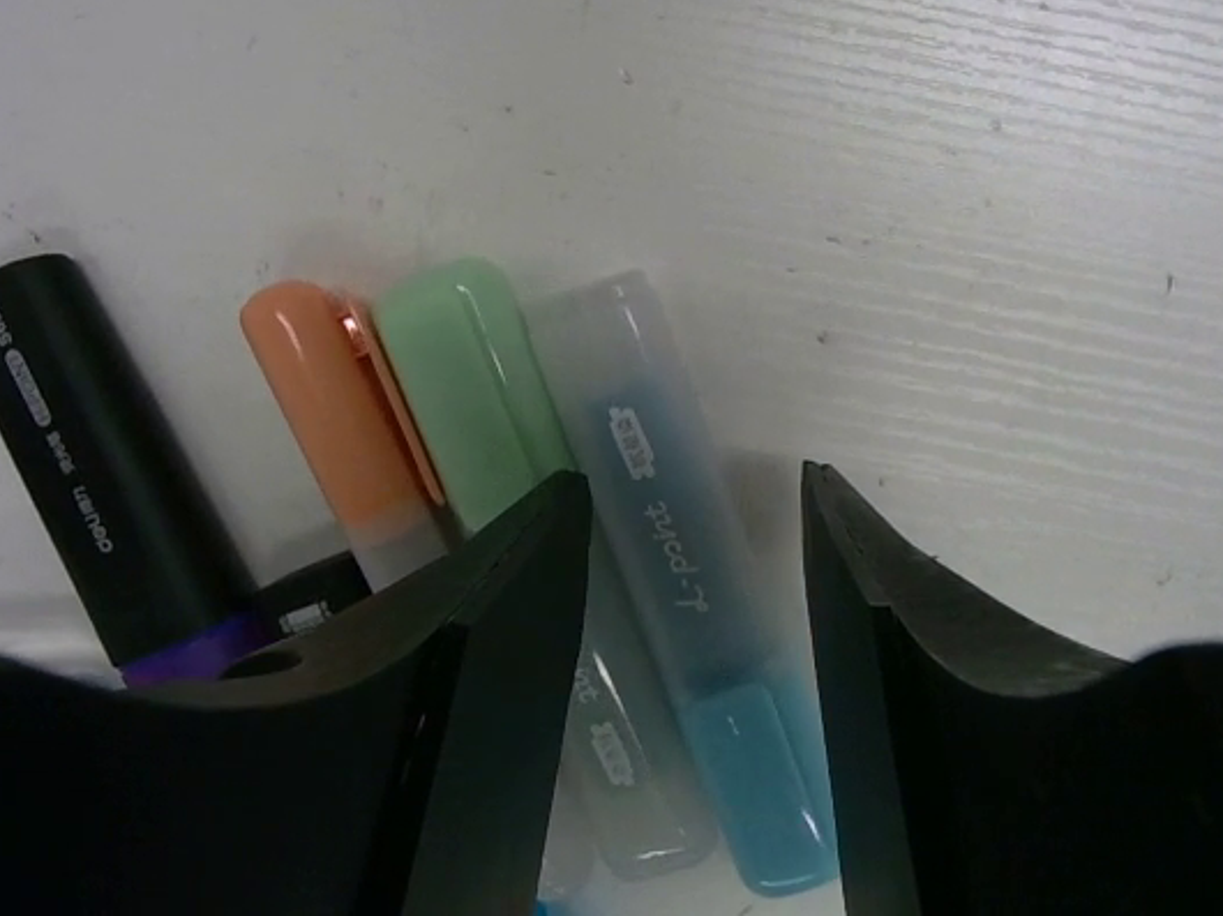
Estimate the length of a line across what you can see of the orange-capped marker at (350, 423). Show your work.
Physical size ~ 1.8 cm
Edge pixels: (303, 448), (402, 398)
Apparent size = sqrt((402 - 303)**2 + (448 - 398)**2) = 111 px
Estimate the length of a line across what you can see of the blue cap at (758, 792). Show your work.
Physical size ~ 1.6 cm
Edge pixels: (717, 809), (800, 775)
Apparent size = sqrt((800 - 717)**2 + (809 - 775)**2) = 90 px
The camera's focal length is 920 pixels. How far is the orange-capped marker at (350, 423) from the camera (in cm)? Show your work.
Distance = focal length * physical size / apparent size = 920 * 1.8 / 111 = 14.9 cm
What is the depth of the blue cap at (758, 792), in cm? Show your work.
Distance = focal length * physical size / apparent size = 920 * 1.6 / 90 = 16.4 cm
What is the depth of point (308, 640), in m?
0.082
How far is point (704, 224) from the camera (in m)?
0.159
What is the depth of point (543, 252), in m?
0.162
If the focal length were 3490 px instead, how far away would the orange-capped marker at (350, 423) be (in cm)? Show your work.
Distance = focal length * physical size / apparent size = 3490 * 1.8 / 111 = 56.6 cm
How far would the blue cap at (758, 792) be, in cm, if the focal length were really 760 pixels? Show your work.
Distance = focal length * physical size / apparent size = 760 * 1.6 / 90 = 13.5 cm
